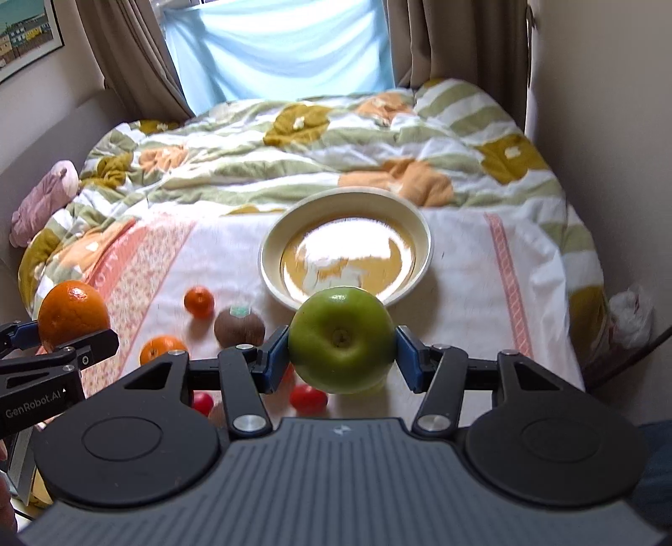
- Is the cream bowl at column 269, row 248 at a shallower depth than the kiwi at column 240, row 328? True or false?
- false
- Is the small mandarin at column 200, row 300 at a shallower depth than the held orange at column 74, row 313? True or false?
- false
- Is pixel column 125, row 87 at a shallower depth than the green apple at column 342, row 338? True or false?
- false
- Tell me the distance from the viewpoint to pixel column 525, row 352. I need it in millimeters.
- roughly 264 millimeters
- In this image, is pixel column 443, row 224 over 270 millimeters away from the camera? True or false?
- true
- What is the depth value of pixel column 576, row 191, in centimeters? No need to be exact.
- roughly 84 centimeters
